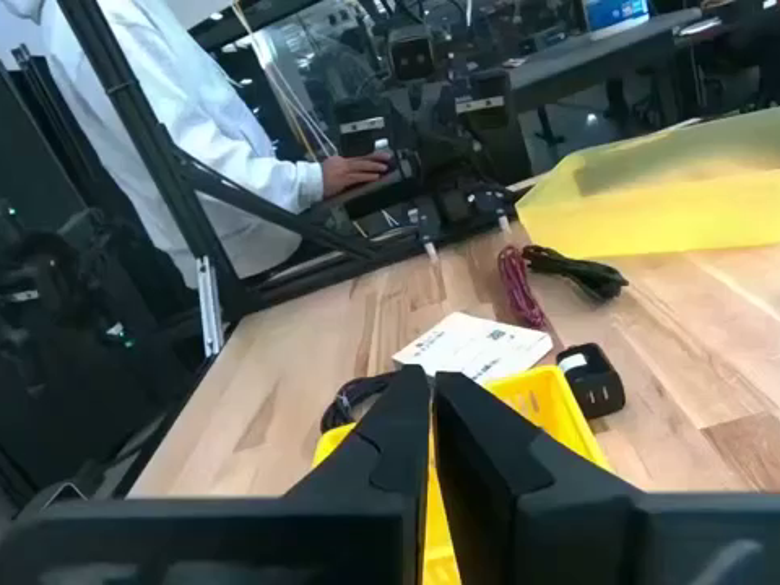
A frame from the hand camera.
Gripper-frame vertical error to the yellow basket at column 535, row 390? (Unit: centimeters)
10.9 down
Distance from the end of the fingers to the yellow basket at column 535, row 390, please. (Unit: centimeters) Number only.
22.7
